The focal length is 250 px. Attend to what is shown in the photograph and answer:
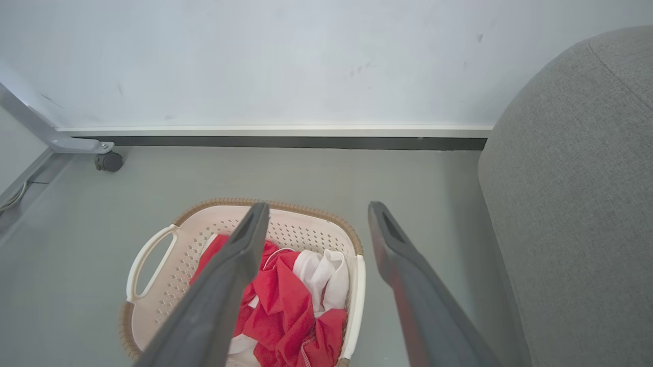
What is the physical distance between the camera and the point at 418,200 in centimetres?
52.6

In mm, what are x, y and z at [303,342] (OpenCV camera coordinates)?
(-35, 194, 344)

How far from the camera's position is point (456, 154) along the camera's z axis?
1.913 feet

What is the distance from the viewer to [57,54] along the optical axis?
0.518 m

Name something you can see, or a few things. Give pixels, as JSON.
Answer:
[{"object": "basket", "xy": [162, 255]}]

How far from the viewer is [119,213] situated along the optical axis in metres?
0.594

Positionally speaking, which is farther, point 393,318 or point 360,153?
point 360,153

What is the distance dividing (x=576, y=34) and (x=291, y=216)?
53.6 cm

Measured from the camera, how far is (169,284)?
37.9cm

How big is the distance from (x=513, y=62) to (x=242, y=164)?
600mm

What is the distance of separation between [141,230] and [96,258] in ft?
0.353

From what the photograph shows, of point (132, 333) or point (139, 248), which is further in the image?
point (139, 248)

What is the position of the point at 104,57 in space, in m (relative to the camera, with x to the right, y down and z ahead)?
(-0.488, -0.314, 0.516)

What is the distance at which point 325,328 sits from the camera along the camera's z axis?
33.1cm

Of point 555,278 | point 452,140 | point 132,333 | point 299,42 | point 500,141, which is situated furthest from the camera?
point 452,140

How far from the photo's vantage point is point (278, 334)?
1.170ft

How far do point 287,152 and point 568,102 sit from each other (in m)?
0.535

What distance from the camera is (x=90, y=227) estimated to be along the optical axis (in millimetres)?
579
